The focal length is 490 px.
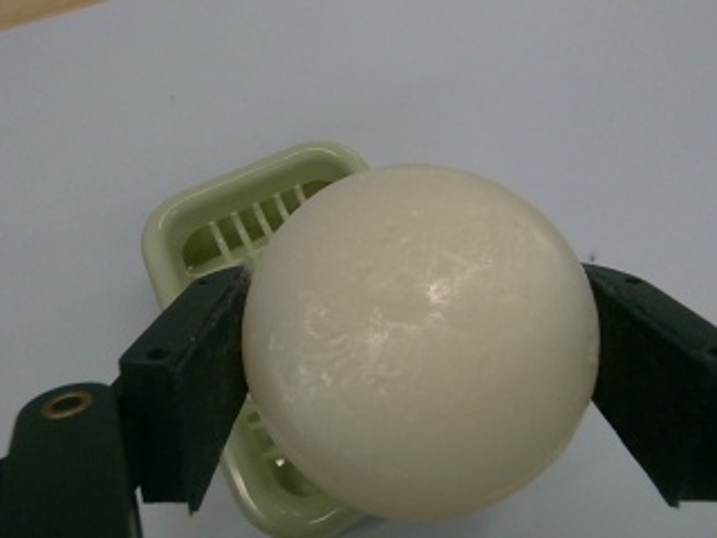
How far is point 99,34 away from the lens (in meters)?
0.262

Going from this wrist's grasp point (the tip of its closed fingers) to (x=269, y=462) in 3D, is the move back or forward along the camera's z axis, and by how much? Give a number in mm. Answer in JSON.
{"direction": "forward", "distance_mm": 27}

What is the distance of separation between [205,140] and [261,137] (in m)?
0.026

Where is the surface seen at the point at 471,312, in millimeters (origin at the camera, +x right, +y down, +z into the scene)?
(18, 7, 75)

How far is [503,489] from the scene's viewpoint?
0.244ft

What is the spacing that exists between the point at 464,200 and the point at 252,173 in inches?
4.48

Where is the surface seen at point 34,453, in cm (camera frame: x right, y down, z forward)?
(-3.8, 2.2, 5.7)

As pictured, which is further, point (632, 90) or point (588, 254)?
point (632, 90)

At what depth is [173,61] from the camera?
0.252 metres

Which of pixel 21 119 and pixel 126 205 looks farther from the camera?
pixel 21 119

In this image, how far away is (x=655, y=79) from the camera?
243mm

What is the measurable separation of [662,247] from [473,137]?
0.305ft

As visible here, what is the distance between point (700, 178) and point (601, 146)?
44 mm

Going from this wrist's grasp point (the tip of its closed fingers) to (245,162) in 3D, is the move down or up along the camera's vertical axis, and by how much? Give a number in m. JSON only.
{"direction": "up", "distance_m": 0.056}

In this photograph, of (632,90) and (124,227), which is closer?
(124,227)

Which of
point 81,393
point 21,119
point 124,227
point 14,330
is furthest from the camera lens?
point 21,119

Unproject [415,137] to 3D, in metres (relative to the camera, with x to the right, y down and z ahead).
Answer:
(0.027, -0.061, 0.227)

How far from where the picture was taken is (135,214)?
0.688 ft

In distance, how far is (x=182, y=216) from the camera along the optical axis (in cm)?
17.4

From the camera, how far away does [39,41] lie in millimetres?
260

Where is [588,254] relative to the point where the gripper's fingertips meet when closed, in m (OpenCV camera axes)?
(0.083, -0.014, 0.084)

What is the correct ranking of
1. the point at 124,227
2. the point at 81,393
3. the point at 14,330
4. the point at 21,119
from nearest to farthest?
the point at 81,393
the point at 14,330
the point at 124,227
the point at 21,119

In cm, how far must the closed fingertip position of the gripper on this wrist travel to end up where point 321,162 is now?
8.9

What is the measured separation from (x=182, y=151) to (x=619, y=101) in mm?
211

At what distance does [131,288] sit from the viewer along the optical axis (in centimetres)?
19.4

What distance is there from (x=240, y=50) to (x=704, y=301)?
0.245 m

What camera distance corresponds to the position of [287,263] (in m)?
0.085
